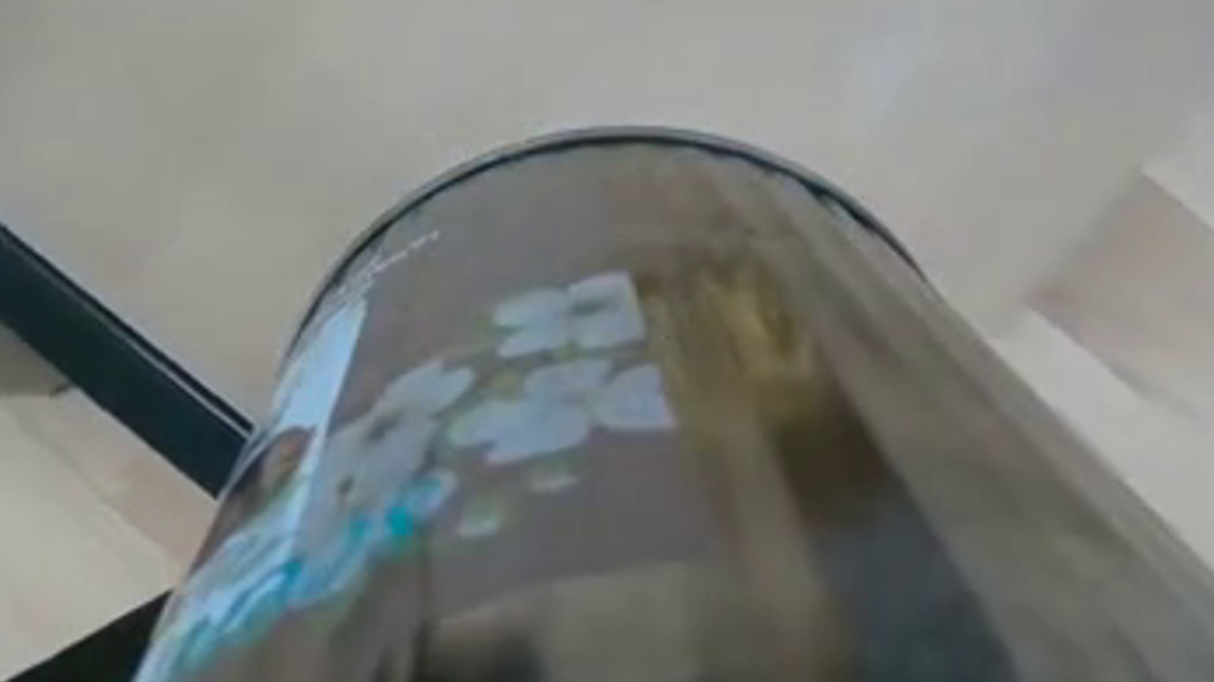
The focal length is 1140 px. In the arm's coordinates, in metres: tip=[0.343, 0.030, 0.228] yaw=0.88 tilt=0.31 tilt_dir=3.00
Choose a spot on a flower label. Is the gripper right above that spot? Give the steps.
Flower label: pixel (526, 442)
Spot straight below the gripper: (655, 622)
Error right in the image ≈ -0.006 m
Error up in the image ≈ 0.021 m
Image right, in the arm's axes = (cos(yaw), sin(yaw)) = (cos(0.88), sin(0.88)) = (0.637, 0.771)
Image up, in the arm's axes = (-sin(yaw), cos(yaw)) = (-0.771, 0.637)
Move = error right × image right + error up × image up = -0.006 × (0.637, 0.771) + 0.021 × (-0.771, 0.637) = (-0.020, 0.009) m
New position = tip + move = (0.343, 0.030) + (-0.020, 0.009) = (0.323, 0.039) m
Length of the move = √((-0.020)² + 0.009²) = 0.022 m
Lined up (within 0.02 m)? 0.022 ≥ 0.02, so no
